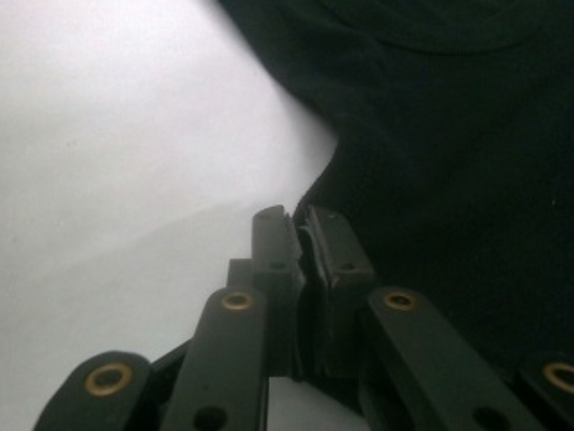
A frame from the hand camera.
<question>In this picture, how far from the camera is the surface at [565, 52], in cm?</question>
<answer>19.4cm.</answer>
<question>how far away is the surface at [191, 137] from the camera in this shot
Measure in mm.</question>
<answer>135mm.</answer>
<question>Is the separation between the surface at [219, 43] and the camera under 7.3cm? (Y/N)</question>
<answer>N.</answer>
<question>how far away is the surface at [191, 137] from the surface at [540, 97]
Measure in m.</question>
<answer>0.153m.</answer>
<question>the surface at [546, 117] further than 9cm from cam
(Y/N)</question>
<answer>Y.</answer>
